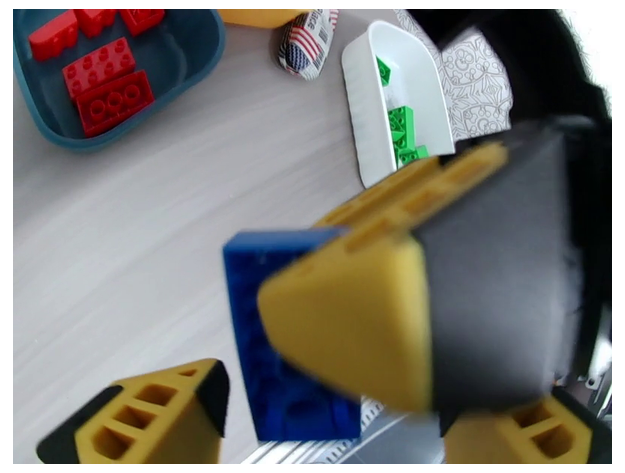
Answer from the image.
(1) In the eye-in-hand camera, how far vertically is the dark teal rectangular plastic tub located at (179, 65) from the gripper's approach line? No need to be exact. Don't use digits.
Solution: Up: eleven centimetres.
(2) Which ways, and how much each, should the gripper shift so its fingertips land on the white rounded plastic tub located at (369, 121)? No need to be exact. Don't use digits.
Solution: Right: five centimetres, up: four centimetres and forward: twenty-nine centimetres.
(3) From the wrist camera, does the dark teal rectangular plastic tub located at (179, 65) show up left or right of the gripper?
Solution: Left.
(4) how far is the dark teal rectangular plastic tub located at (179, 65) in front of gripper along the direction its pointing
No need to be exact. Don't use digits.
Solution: Twenty-one centimetres.
